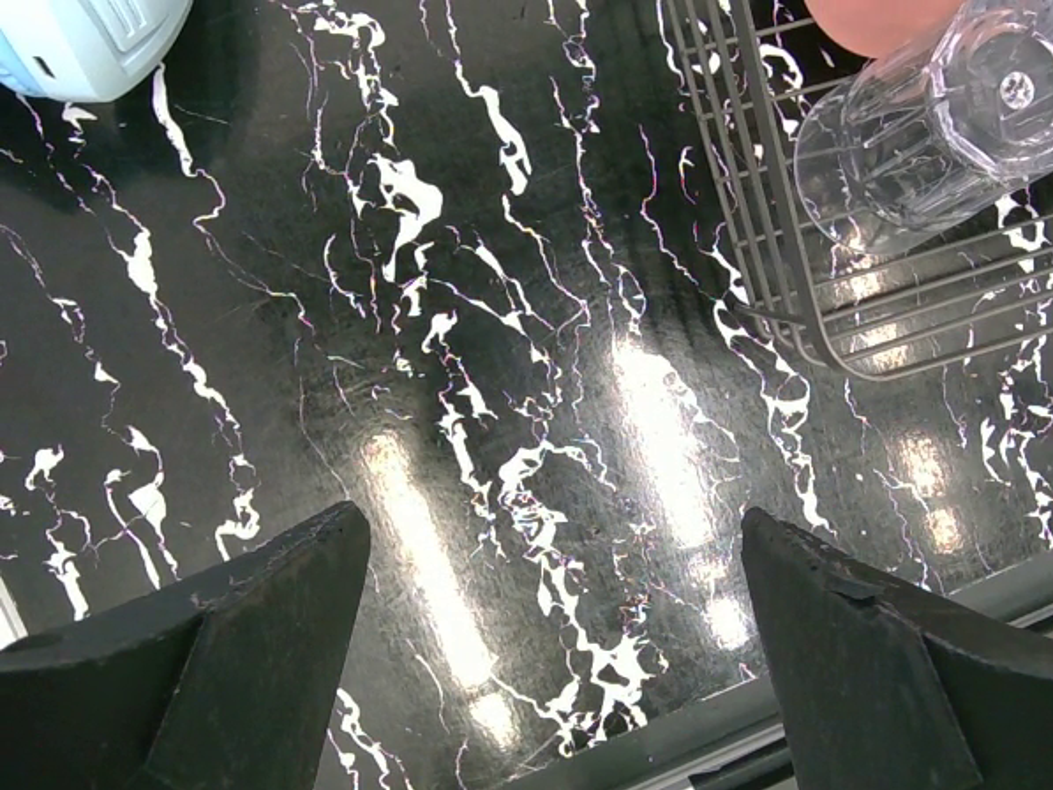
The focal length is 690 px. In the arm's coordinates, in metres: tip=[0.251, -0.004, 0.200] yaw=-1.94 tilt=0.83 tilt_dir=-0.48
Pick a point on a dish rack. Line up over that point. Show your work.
Dish rack: pixel (1020, 274)
Going straight down, the gripper lands at: (514, 452)
Error right in the picture: about 0.271 m
Error up in the picture: about 0.096 m
Picture right, in the arm's axes = (cos(yaw), sin(yaw)) = (cos(-1.94), sin(-1.94)) = (-0.361, -0.933)
Picture up, in the arm's axes = (-sin(yaw), cos(yaw)) = (0.933, -0.361)
Move = error right * picture right + error up * picture up = 0.271 * (-0.361, -0.933) + 0.096 * (0.933, -0.361) = (-0.008, -0.287) m
Goal = tip + move = (0.251, -0.004) + (-0.008, -0.287) = (0.243, -0.291) m
Length of the move = sqrt((-0.008)^2 + (-0.287)^2) = 0.287 m
Lined up already (within 0.02 m)? 0.287 >= 0.02, so no
